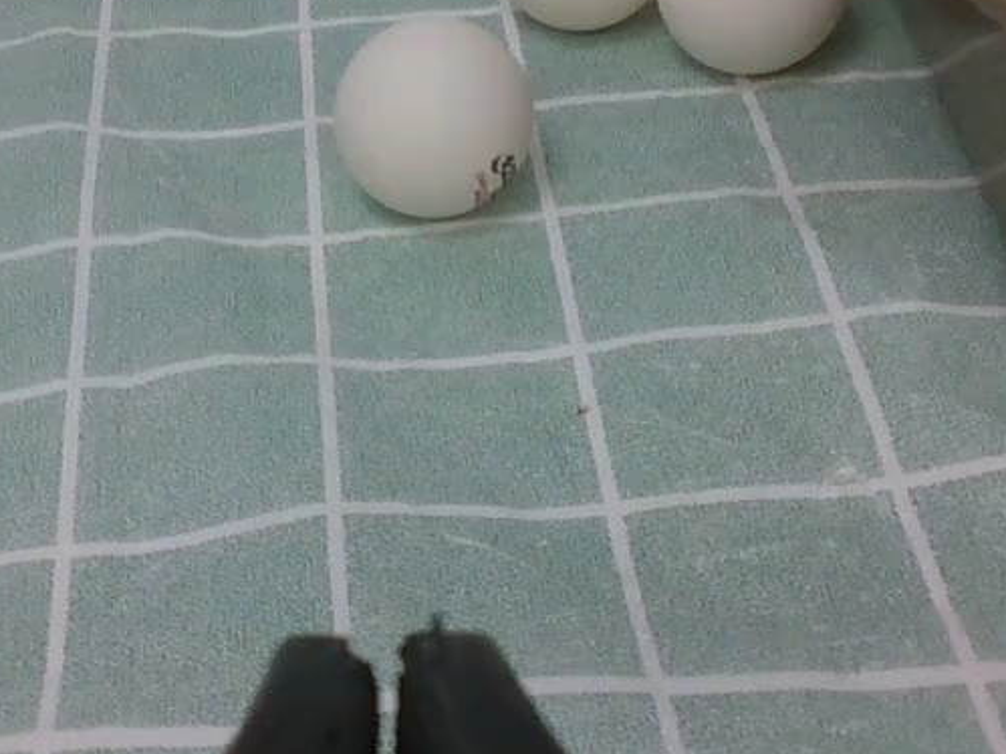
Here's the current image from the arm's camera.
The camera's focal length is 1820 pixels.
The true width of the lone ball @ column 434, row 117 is 1.5 in.
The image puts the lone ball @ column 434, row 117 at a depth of 13.8 in.
